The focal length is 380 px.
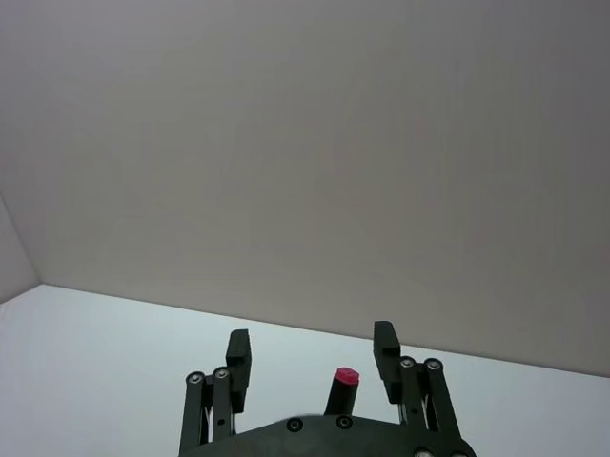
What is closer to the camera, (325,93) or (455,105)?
(455,105)

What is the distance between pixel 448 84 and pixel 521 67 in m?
0.059

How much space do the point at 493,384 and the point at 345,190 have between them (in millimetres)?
264

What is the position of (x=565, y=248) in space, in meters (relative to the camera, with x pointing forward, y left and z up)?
(0.358, -0.252, -0.019)

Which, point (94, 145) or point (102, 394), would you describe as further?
point (94, 145)

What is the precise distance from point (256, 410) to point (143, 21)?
0.477 metres

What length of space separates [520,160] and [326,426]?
1.095ft

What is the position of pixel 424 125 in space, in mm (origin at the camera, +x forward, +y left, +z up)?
(366, -119, 102)

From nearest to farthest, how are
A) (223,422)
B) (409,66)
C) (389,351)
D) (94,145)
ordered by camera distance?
(223,422) → (389,351) → (409,66) → (94,145)

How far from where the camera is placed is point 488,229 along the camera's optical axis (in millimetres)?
381

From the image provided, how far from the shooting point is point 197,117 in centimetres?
47.5

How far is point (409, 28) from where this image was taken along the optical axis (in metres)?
0.338

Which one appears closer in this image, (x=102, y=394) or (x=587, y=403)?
(x=587, y=403)

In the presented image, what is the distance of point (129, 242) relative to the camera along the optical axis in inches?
25.16

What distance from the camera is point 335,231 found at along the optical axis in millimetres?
459

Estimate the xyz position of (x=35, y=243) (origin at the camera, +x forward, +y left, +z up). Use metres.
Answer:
(0.775, 0.557, -0.030)

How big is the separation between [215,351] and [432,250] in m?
0.320

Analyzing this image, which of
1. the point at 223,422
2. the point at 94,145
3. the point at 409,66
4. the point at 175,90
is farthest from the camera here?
the point at 94,145

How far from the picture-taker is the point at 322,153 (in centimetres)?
42.5

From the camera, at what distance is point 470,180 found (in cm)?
36.9

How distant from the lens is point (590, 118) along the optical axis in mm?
309

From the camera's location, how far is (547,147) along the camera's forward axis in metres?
0.330

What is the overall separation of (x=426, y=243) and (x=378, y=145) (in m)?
0.121
